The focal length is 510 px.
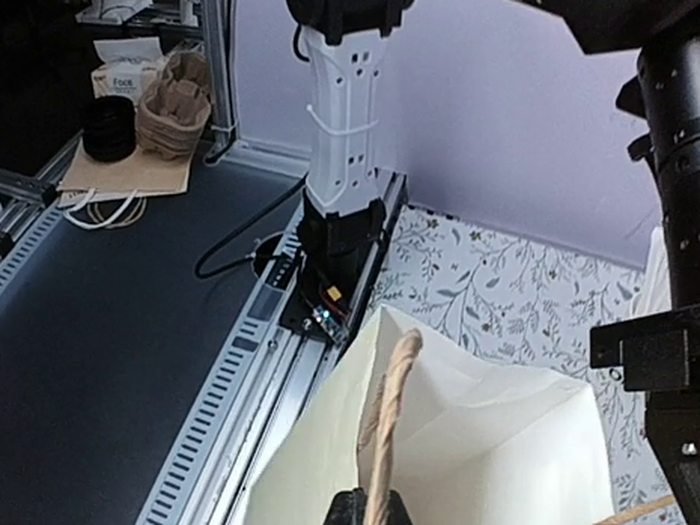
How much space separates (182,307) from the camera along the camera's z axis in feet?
1.984

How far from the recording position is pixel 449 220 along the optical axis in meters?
0.730

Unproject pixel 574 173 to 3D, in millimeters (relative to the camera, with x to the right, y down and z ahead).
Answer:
(322, -126, 681)

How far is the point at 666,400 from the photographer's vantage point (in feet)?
0.453

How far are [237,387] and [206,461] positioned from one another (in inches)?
3.58

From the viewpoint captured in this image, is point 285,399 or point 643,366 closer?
point 643,366

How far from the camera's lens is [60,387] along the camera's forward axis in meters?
0.518

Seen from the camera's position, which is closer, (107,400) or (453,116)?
(107,400)

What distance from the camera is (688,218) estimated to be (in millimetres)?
134

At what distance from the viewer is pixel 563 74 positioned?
1.907 feet

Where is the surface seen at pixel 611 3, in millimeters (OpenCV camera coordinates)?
(87, -85, 140)

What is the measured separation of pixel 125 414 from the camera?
508 mm

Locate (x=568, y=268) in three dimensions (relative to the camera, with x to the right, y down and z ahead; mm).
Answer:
(309, 10, 683)

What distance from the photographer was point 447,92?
2.158 feet

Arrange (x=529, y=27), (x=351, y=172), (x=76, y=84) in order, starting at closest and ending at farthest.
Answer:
(x=351, y=172) → (x=529, y=27) → (x=76, y=84)

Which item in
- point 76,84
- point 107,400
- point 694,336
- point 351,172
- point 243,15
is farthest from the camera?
point 76,84

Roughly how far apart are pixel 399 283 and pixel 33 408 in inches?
18.67

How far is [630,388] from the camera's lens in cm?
12.7

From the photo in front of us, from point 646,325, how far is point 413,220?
0.608 m

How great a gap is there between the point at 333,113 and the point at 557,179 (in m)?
0.418

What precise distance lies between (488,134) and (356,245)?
0.280 m

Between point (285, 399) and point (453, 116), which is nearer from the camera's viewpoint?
point (285, 399)

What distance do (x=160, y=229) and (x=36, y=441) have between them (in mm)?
333
